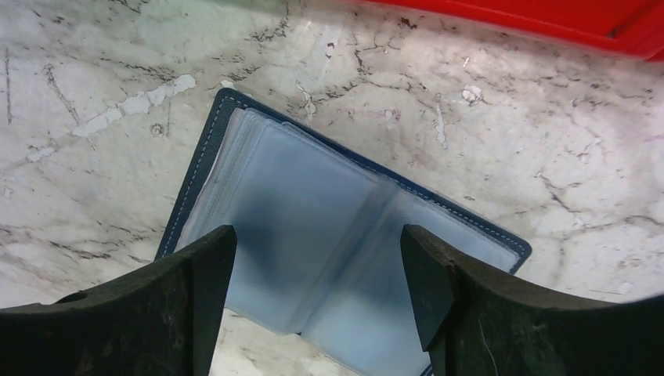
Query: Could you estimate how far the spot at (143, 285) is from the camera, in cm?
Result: 8.1cm
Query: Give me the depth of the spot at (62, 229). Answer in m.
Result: 0.169m
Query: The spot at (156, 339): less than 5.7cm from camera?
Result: no
